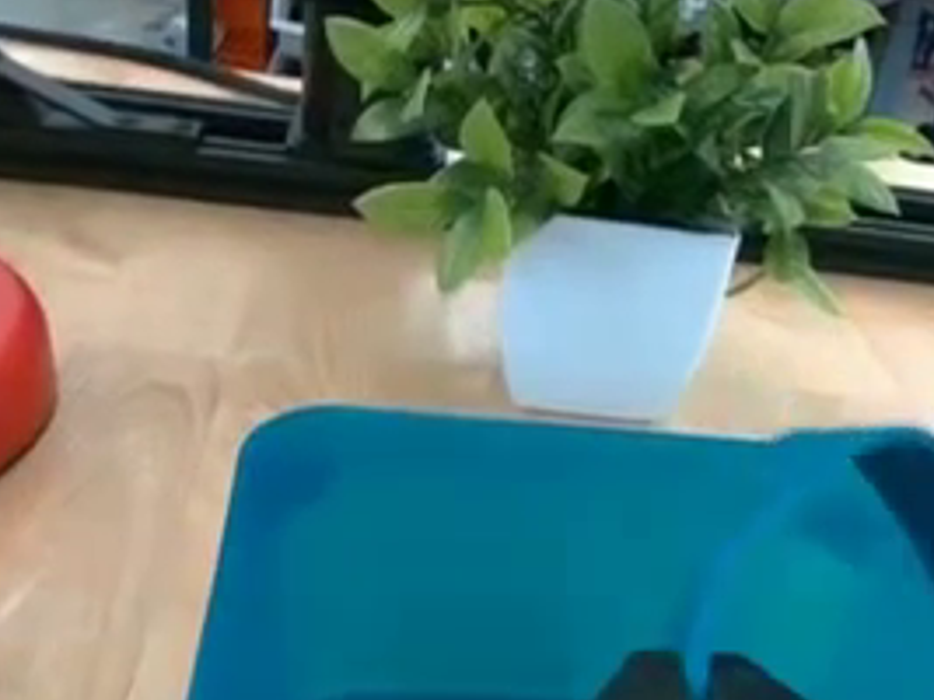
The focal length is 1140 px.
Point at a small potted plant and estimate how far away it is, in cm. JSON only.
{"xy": [631, 89], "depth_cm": 28.1}
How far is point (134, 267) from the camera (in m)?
0.400
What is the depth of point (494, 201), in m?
0.269
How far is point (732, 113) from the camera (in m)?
0.286
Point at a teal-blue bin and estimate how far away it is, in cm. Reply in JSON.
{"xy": [463, 554], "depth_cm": 23.4}
